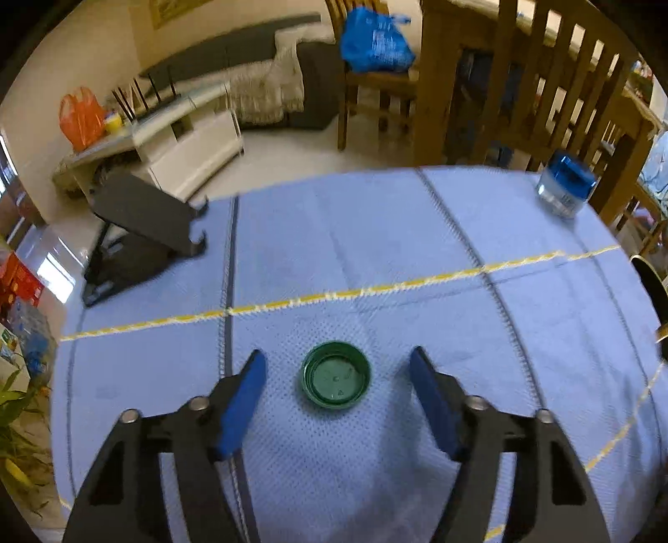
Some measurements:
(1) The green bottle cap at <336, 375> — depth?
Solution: 0.122 m.
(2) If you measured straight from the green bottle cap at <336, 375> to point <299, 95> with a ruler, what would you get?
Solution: 1.507 m.
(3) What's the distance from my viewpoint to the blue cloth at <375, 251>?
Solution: 0.169 m.
